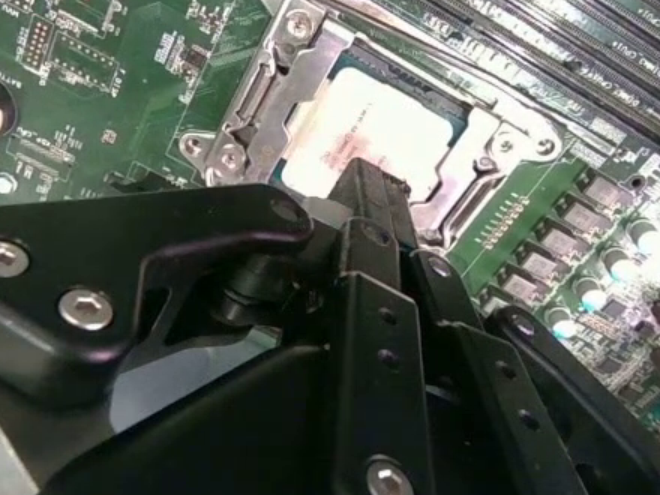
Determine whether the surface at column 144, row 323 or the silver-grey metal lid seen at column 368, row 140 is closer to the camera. the surface at column 144, row 323
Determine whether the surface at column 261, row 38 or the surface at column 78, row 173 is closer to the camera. the surface at column 261, row 38
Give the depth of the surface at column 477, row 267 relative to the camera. approx. 208 millimeters
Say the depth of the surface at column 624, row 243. approx. 198 millimeters
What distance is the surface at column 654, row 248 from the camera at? approx. 192 millimeters
